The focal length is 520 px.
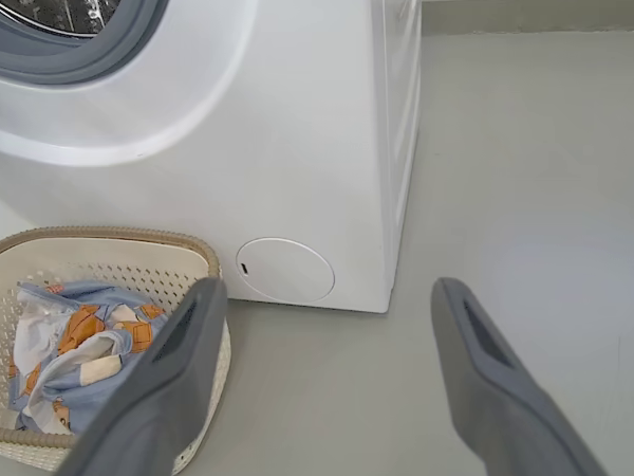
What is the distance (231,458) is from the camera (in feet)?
1.65

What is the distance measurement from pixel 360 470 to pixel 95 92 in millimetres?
412

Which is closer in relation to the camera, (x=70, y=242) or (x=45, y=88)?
(x=45, y=88)

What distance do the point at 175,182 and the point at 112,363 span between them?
0.17 meters

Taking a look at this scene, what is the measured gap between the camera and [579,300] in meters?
0.57

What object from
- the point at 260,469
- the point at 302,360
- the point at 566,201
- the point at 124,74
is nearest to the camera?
the point at 124,74

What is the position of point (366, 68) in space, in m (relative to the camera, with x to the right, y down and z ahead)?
(0.035, -0.121, 0.365)

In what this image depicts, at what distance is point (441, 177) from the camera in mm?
745

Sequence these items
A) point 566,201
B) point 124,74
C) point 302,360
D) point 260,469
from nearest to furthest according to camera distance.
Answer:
point 124,74 → point 260,469 → point 302,360 → point 566,201

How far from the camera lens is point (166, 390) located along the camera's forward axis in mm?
75

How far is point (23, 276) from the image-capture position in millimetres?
575

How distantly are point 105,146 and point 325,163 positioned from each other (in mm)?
225

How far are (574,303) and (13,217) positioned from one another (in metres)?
0.63

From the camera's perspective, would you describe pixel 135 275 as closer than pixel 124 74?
No

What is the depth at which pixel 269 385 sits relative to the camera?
1.809 ft

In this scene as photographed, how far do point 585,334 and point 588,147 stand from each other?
1.092ft

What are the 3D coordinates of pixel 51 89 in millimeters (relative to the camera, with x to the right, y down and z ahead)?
(-243, -136, 464)

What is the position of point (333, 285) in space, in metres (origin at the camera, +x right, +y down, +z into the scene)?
(0.018, 0.049, 0.554)

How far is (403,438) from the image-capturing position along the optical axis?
49.2 centimetres

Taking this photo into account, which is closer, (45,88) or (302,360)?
(45,88)

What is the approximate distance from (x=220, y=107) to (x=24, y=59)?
0.19m

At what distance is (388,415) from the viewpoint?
51.1 cm

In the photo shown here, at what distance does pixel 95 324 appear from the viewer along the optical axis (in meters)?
0.51
